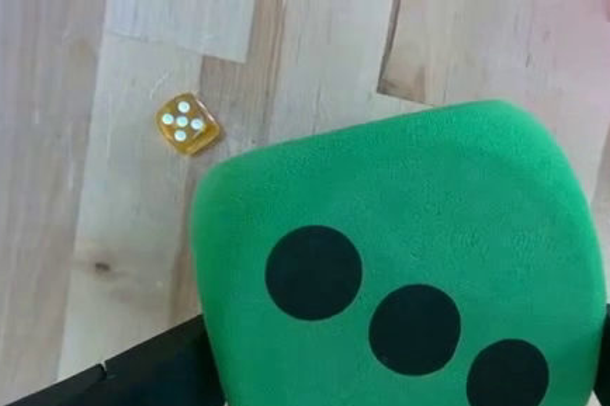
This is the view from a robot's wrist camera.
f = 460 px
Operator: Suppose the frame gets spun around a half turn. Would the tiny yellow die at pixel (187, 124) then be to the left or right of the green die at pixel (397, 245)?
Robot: right
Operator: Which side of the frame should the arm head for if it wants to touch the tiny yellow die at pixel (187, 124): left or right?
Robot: left
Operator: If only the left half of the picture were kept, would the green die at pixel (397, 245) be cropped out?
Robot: yes
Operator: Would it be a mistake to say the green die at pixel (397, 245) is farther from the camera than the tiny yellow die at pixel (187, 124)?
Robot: yes
